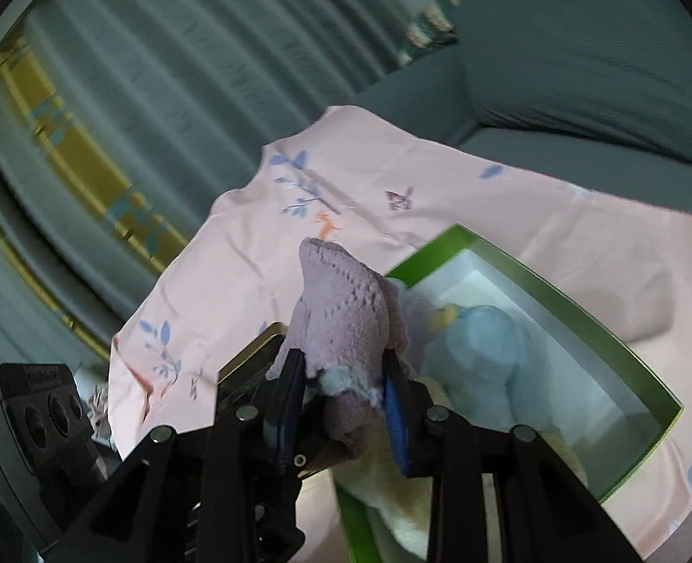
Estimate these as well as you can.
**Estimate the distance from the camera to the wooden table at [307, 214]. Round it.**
I can't spot any wooden table.

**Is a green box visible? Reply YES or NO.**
YES

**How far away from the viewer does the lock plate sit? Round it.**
I can't find the lock plate in this picture.

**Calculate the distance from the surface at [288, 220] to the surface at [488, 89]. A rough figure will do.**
Just about 547 mm.

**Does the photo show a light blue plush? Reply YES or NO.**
YES

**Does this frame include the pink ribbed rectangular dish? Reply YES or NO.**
NO

